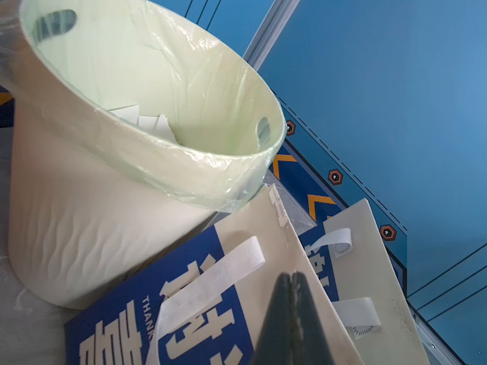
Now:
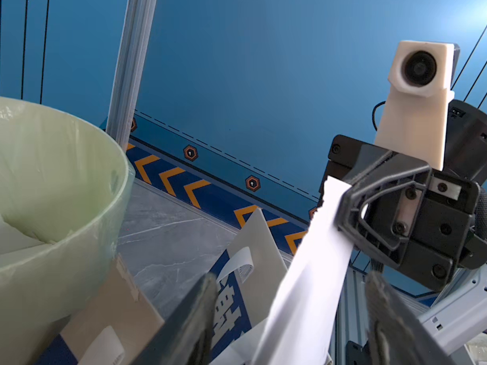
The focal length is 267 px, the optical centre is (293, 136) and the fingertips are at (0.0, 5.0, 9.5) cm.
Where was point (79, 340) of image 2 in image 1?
[228, 238]
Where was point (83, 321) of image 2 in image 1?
[233, 224]
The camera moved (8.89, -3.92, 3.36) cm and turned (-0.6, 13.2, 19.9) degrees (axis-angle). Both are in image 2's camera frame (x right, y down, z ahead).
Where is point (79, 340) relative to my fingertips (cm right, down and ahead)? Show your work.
In image 1: (228, 238)
Lens distortion: small
With the camera's turn undone = (228, 238) rotated by (0.6, -13.2, -19.9) degrees = (202, 270)
Parallax in x = 202 - 79 = 123 px
Pixels from centre = 202 - 293 = -91 px
Depth = (focal length · move right - pixels from centre · move ahead) / parallax = (267 · 8.89 - (-91) · 3.36) / 123 = (2373.63 - (-305.76)) / 123 = 2679.39 / 123 = 21.8 cm
Right of the camera ≈ -17.5 cm
Down from the camera ≈ 15.7 cm
From the fingertips = (right, down, depth) - fingertips = (-17.5, 15.7, 21.8) - (0.0, 5.0, 9.5) = (-17.5, 10.7, 12.3) cm
Between the fingers? no
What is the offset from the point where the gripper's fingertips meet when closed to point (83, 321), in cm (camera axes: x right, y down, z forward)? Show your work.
In image 1: (233, 224)
Lens distortion: small
With the camera's turn undone = (233, 224) rotated by (0.6, -13.2, -19.9) degrees = (202, 254)
Parallax in x = 202 - 83 = 119 px
Pixels from centre = 202 - 293 = -91 px
Depth = (focal length · move right - pixels from centre · move ahead) / parallax = (267 · 8.89 - (-91) · 3.36) / 119 = (2373.63 - (-305.76)) / 119 = 2679.39 / 119 = 22.5 cm
Right of the camera ≈ -17.7 cm
Down from the camera ≈ 14.7 cm
From the fingertips = (right, down, depth) - fingertips = (-17.7, 14.7, 22.5) - (0.0, 5.0, 9.5) = (-17.7, 9.7, 13.0) cm
Between the fingers? no
